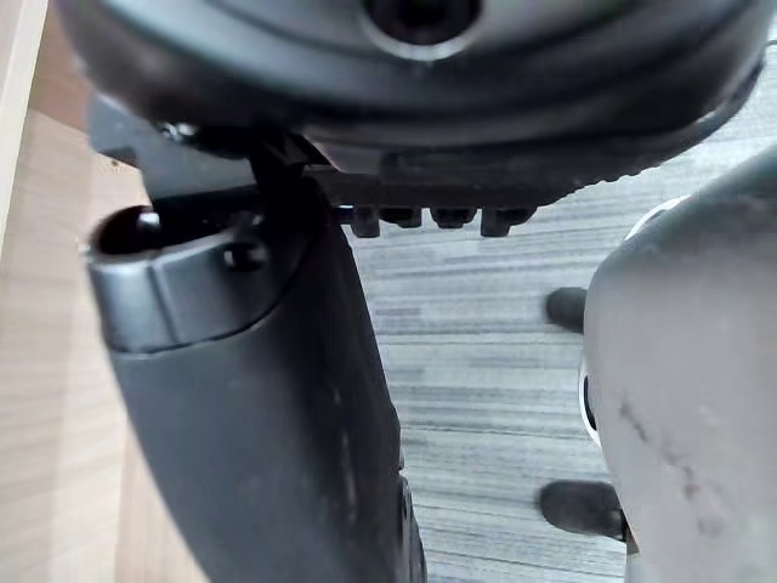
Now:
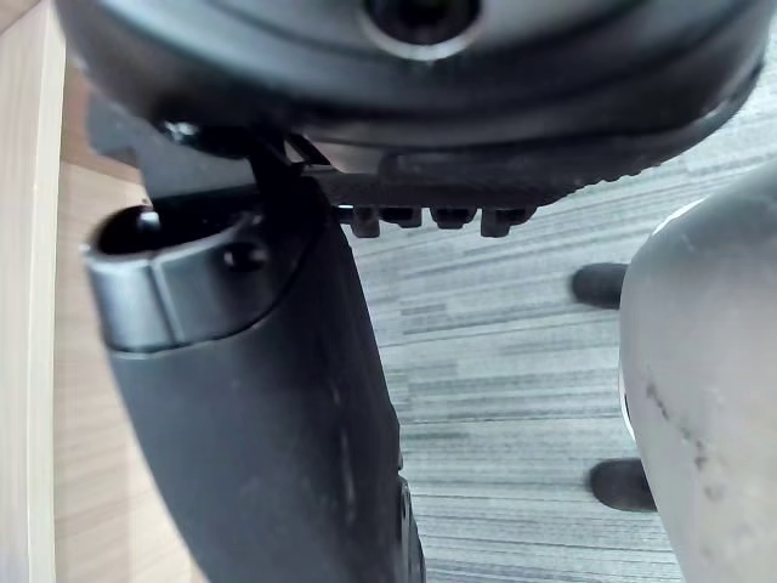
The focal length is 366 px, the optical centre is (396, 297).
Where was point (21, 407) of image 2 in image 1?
out of view
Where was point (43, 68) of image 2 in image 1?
[25, 0]
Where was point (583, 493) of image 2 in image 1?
[531, 511]
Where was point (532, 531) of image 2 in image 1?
[478, 544]
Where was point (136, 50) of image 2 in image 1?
on the gripper
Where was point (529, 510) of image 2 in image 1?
[478, 524]
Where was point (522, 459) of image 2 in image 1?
[477, 472]
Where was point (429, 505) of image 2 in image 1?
hidden
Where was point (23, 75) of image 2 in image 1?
[3, 6]
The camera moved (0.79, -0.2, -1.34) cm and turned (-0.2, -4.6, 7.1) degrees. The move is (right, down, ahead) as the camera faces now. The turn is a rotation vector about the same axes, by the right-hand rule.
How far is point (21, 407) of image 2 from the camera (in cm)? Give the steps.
In image 1: out of view, so can't triangulate
Estimated depth ≈ 30.5 cm
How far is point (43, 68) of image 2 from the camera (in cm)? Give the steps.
In image 1: (25, 0)
Lens distortion: too large to triangulate
Estimated depth ≈ 34.6 cm
